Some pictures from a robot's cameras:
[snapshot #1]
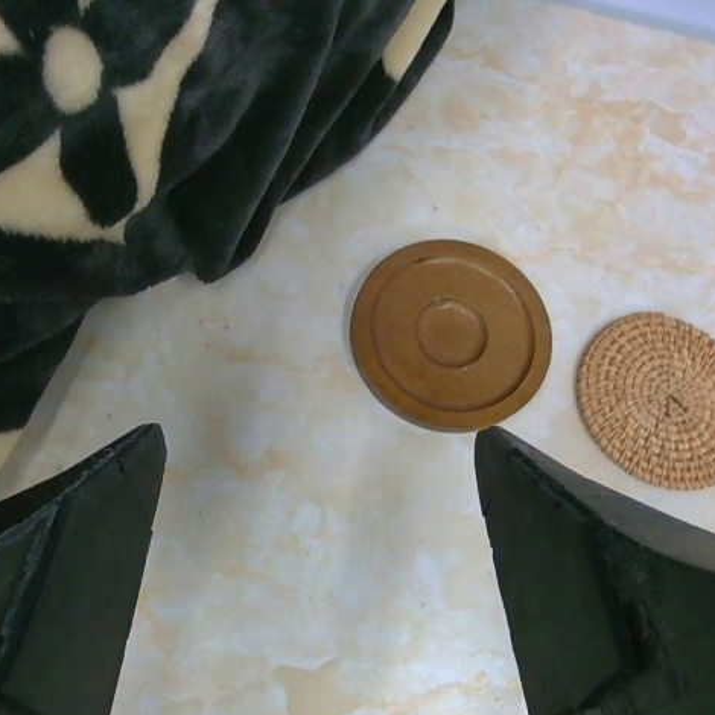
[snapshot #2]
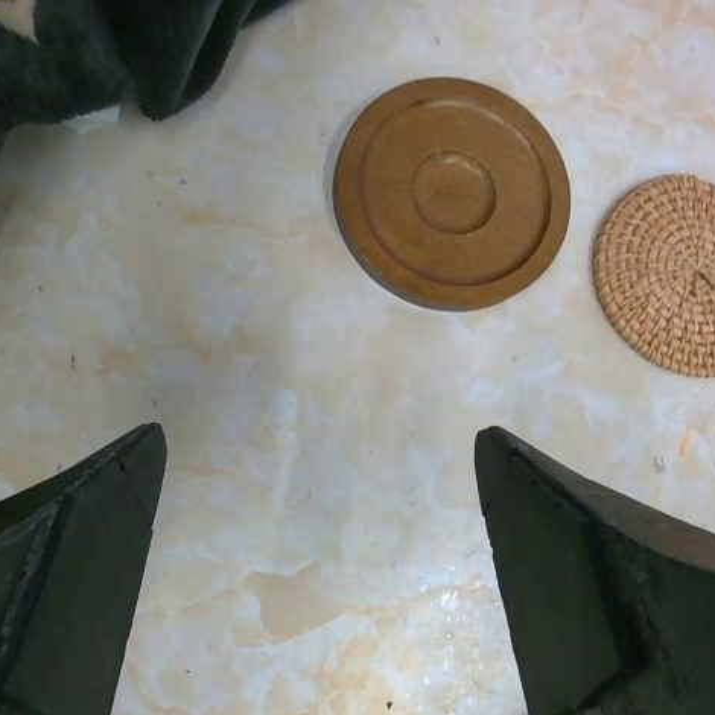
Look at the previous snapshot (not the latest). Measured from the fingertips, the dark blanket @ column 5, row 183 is 11.9 cm away.
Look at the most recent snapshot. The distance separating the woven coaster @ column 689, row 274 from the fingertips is 22.8 cm.
